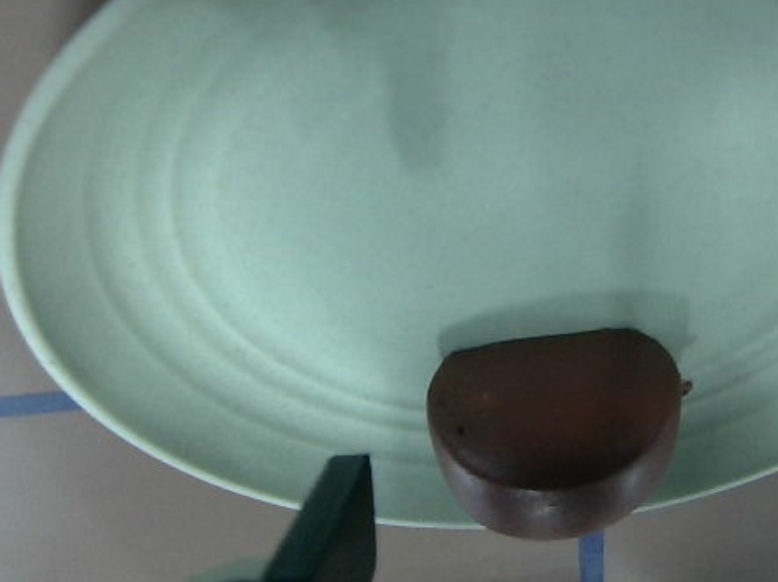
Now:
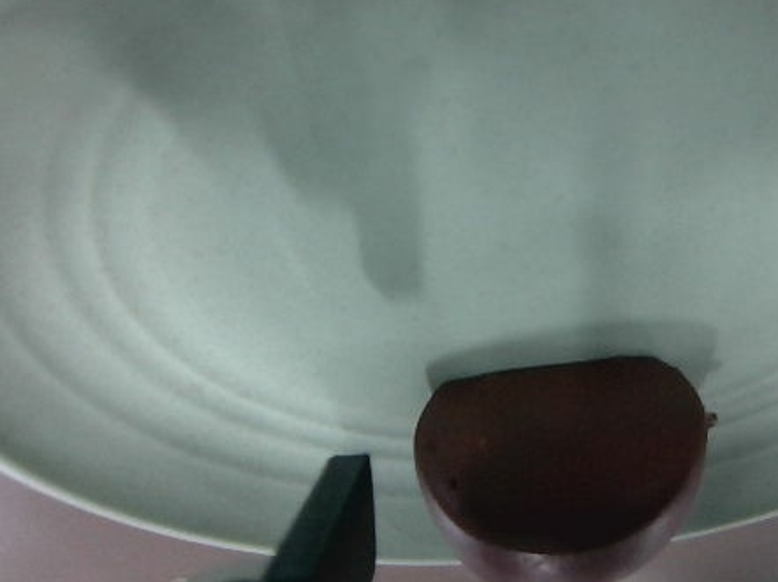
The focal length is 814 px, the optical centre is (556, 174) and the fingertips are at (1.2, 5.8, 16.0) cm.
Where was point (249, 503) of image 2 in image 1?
[280, 460]
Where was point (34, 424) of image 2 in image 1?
[108, 367]
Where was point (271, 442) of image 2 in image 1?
[301, 407]
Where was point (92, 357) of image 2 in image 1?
[158, 314]
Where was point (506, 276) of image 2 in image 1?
[507, 246]
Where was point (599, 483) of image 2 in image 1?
[587, 432]
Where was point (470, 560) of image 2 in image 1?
[476, 504]
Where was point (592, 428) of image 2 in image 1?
[581, 386]
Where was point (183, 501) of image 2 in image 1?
[226, 454]
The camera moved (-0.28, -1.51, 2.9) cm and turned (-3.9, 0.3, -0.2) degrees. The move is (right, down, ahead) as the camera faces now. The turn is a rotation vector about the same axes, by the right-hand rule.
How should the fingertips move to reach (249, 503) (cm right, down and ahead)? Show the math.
Same point in image 1: (280, 460)
Lens distortion: small
Without the rotation = (280, 460) rotated by (3.9, -0.3, 0.2) degrees = (280, 399)
Shift in y = 399 - 503 = -104 px
Pixels from centre = 399 - 174 = 225 px
Depth = (focal length * move down - pixels from centre * move ahead) / shift = (814 * (-1.51) - 225 * 2.9) / (-104) = (-1229.14 - 652.5) / (-104) = -1881.64 / (-104) = 18.1 cm
Right of the camera = (x - centre x) * depth / focal length = (249 - 556) * 18.1 / 814 = -6.8 cm
Down from the camera = (y - centre y) * depth / focal length = (503 - 174) * 18.1 / 814 = 7.3 cm
Offset = (right, down, depth) - fingertips = (-6.8, 7.3, 18.1) - (1.2, 5.8, 16.0) = (-8.0, 1.5, 2.1) cm
Would closing now pinch that exact spot? no
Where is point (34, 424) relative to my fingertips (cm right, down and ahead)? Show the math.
Same point in image 1: (108, 367)
Lens distortion: small
Without the rotation = (108, 367) rotated by (3.9, -0.3, 0.2) degrees = (108, 308)
Shift in y = 308 - 424 = -116 px
Pixels from centre = 308 - 174 = 134 px
Depth = (focal length * move down - pixels from centre * move ahead) / shift = (814 * (-1.51) - 134 * 2.9) / (-116) = (-1229.14 - 388.6) / (-116) = -1617.74 / (-116) = 13.9 cm
Right of the camera = (x - centre x) * depth / focal length = (34 - 556) * 13.9 / 814 = -8.9 cm
Down from the camera = (y - centre y) * depth / focal length = (424 - 174) * 13.9 / 814 = 4.3 cm
Offset = (right, down, depth) - fingertips = (-8.9, 4.3, 13.9) - (1.2, 5.8, 16.0) = (-10.1, -1.5, -2.1) cm
Would closing now pinch that exact spot? no
